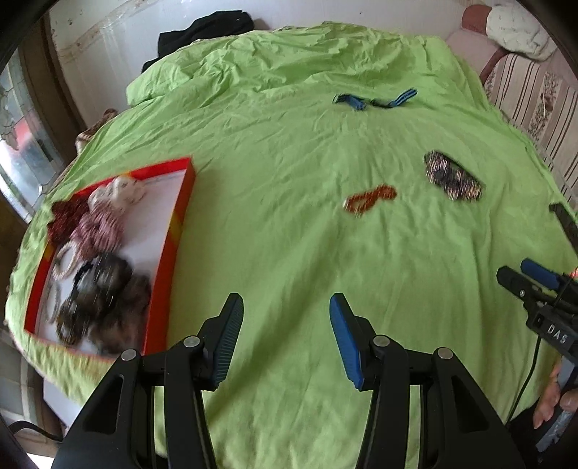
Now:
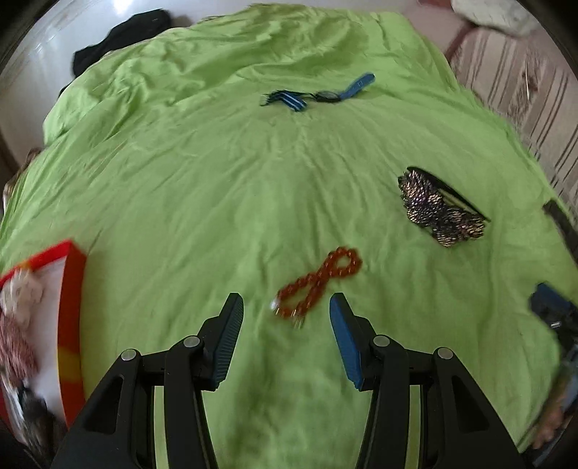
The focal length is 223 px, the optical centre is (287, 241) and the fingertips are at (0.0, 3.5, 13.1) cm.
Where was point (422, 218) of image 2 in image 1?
[437, 177]
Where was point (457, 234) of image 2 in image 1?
[460, 189]
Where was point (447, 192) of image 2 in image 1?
[456, 166]
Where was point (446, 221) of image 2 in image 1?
[452, 179]
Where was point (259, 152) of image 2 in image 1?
[334, 130]
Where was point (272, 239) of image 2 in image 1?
[344, 173]
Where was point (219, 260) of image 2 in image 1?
[311, 179]
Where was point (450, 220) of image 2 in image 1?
[455, 179]
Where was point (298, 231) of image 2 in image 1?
[360, 172]
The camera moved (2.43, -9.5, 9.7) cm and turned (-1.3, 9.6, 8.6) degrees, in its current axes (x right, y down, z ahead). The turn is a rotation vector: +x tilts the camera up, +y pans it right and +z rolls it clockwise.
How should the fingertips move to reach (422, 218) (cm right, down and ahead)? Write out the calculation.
In image 1: (437, 177)
Lens distortion: too large to triangulate
Depth by eye ≈ 17.4 cm
Right of the camera ≈ 12.2 cm
Down from the camera ≈ -2.1 cm
Offset = (right, down, depth) − fingertips = (12.2, -2.1, 17.4) − (0.0, 3.5, 13.1) = (12.2, -5.6, 4.3) cm
Between the fingers? no
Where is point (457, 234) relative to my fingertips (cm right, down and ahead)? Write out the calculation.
In image 1: (460, 189)
Lens distortion: too large to triangulate
Depth by eye ≈ 15.7 cm
Right of the camera ≈ 15.3 cm
Down from the camera ≈ -0.6 cm
Offset = (right, down, depth) − fingertips = (15.3, -0.6, 15.7) − (0.0, 3.5, 13.1) = (15.3, -4.1, 2.6) cm
Between the fingers? no
